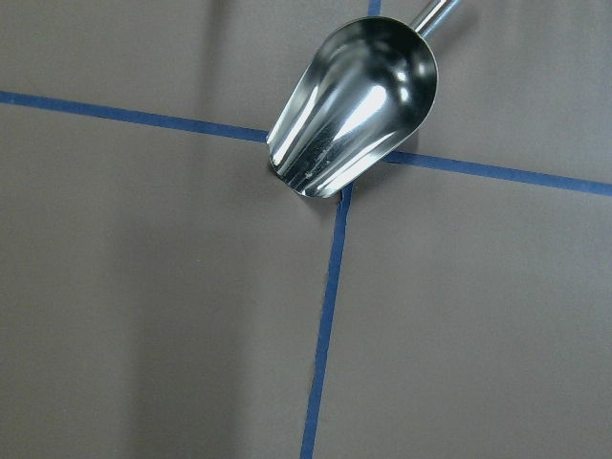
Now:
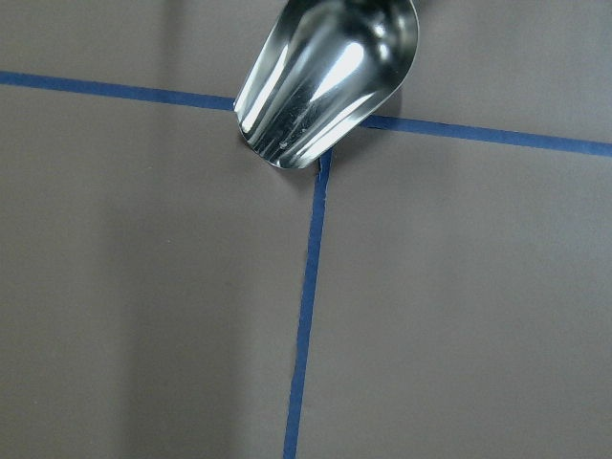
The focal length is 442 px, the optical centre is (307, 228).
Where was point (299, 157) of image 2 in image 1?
[324, 187]
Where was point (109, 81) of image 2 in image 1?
[150, 111]
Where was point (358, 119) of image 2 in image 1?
[380, 154]
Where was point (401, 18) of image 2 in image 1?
[421, 65]
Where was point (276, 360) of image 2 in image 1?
[295, 375]
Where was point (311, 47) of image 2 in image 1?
[339, 88]
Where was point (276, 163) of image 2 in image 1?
[302, 192]
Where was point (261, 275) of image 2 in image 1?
[284, 295]
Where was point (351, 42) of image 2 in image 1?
[375, 85]
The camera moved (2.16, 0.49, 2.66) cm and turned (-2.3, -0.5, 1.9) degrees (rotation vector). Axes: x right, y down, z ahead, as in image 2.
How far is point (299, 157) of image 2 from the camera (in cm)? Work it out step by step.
In image 1: (324, 187)
Lens distortion: small
Without the rotation = (324, 187) rotated by (2.3, 0.5, -1.9) degrees = (326, 168)
Shift in x = 326 - 299 = 27 px
Pixels from centre = 326 - 307 = 19 px
Depth = (focal length * move right - pixels from centre * move ahead) / shift = (442 * 2.16 - 19 * 2.66) / 27 = (954.72 - 50.54) / 27 = 904.18 / 27 = 33.5 cm
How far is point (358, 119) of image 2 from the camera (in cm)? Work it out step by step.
In image 1: (380, 154)
Lens distortion: small
Without the rotation = (380, 154) rotated by (2.3, 0.5, -1.9) degrees = (382, 133)
Shift in x = 382 - 358 = 24 px
Pixels from centre = 382 - 307 = 75 px
Depth = (focal length * move right - pixels from centre * move ahead) / shift = (442 * 2.16 - 75 * 2.66) / 24 = (954.72 - 199.5) / 24 = 755.22 / 24 = 31.5 cm
